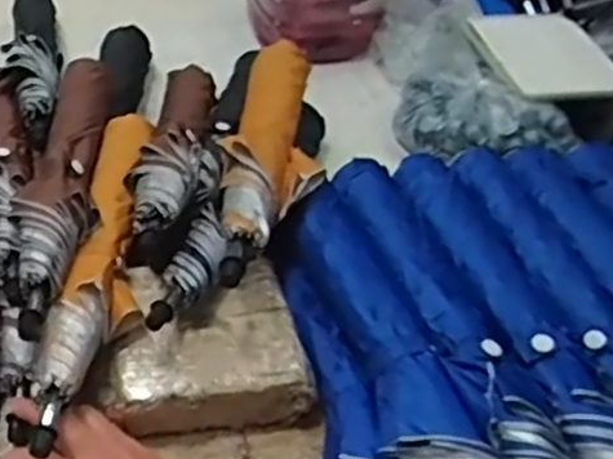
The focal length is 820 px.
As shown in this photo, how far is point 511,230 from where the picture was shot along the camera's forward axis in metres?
0.65

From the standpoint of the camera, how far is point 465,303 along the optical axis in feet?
1.94

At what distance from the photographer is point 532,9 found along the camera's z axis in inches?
39.45

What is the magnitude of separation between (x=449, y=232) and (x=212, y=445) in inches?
9.23

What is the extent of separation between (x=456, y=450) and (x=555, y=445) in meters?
0.06

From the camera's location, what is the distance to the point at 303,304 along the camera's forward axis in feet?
2.04

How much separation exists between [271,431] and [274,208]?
15.6 cm

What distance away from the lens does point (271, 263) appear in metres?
0.63

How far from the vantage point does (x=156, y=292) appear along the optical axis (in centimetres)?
58.5

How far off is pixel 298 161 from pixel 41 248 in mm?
211

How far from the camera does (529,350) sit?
0.57 meters

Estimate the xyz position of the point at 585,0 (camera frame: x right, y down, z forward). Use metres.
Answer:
(0.284, -0.243, 0.946)

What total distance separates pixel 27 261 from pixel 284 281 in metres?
0.20

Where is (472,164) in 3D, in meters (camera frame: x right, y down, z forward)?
(0.125, -0.052, 0.689)

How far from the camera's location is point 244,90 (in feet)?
2.43

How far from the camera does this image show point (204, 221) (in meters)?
0.60

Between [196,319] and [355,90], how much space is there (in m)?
0.43

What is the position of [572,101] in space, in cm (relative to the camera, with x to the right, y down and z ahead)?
(24.0, -12.1, 83.9)
